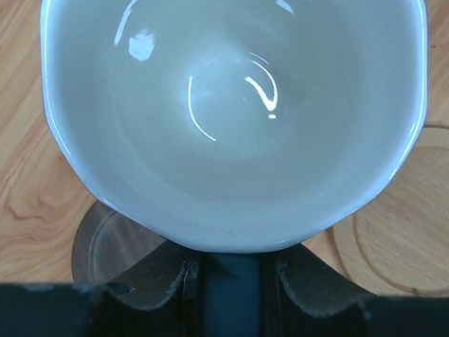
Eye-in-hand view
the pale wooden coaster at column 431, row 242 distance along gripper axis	0.5 inches.
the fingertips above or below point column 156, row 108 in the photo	Below.
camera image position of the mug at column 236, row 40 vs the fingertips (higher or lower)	Higher.
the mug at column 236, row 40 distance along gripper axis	0.4 inches.
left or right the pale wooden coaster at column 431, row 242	Right.
